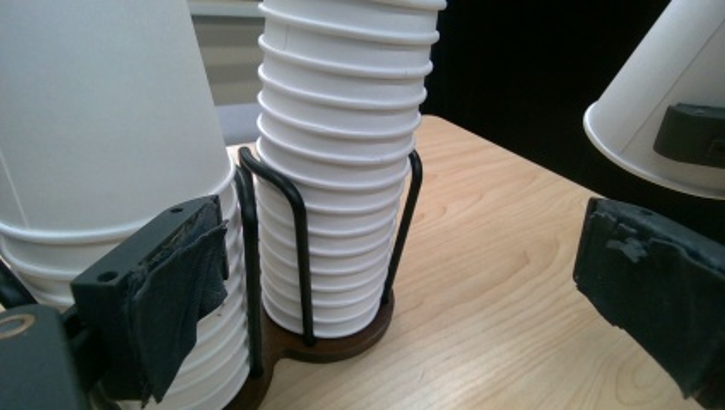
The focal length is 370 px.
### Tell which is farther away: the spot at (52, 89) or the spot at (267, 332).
The spot at (267, 332).

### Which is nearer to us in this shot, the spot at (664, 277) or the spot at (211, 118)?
The spot at (664, 277).

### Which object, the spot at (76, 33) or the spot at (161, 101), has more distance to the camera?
The spot at (161, 101).

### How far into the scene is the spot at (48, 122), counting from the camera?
4.1 inches.

